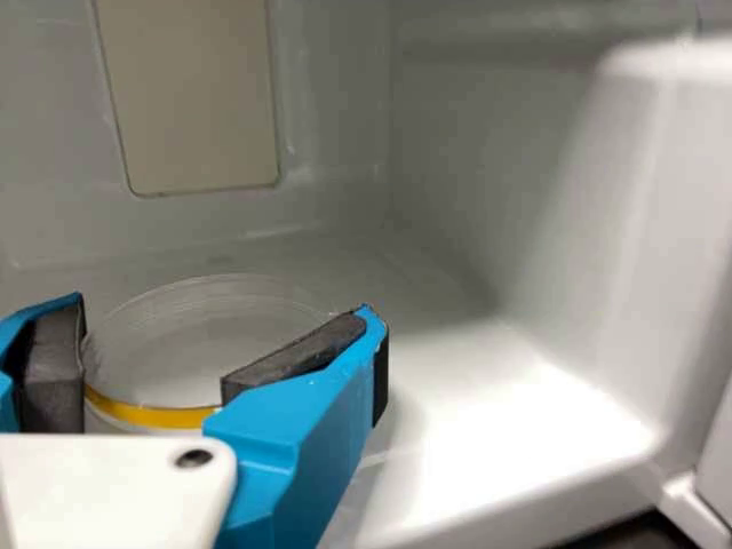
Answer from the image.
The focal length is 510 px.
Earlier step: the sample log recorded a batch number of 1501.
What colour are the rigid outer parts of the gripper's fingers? The rigid outer parts of the gripper's fingers are blue.
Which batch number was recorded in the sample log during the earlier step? The recorded batch number was 1501.
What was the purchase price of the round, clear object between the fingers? The photo cannot tell.
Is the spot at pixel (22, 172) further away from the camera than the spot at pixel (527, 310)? Yep
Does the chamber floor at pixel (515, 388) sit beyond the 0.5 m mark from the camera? Nope
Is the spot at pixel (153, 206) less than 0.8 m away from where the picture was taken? Yep
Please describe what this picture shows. The picture shows a gripper with blue and dark-padded fingers positioned around a round, clear object with a yellow band inside a pale, box-like compartment.
